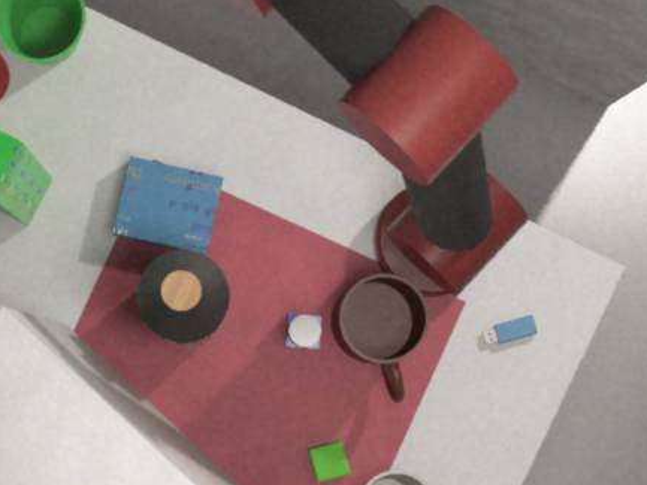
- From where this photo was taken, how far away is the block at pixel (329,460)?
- 1.56 m
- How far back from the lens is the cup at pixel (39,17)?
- 1.59 m
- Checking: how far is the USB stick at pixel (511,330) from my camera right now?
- 1.60 m
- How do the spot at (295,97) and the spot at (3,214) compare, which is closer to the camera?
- The spot at (3,214)
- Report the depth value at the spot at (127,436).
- 1.09 m
